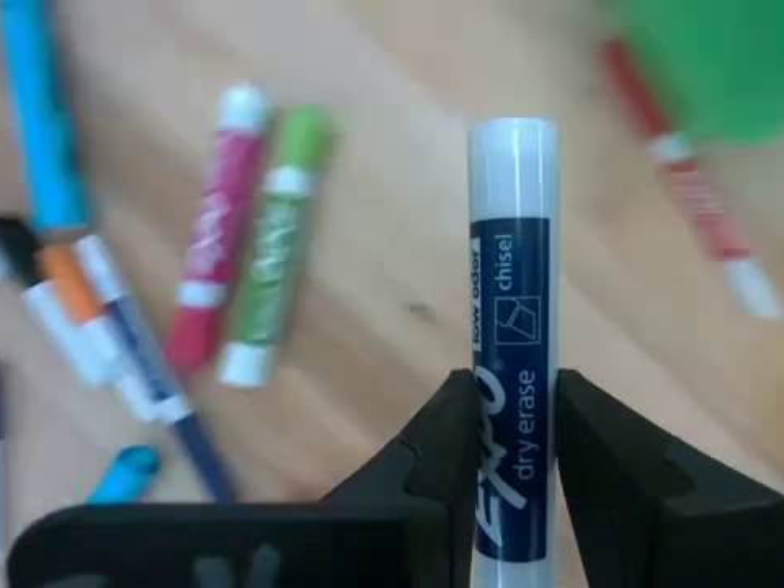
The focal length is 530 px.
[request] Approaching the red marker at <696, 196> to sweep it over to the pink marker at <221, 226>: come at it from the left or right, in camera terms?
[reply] Right.
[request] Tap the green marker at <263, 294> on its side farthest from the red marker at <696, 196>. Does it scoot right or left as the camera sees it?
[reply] Right.
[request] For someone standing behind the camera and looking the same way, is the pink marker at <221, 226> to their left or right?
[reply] Left.
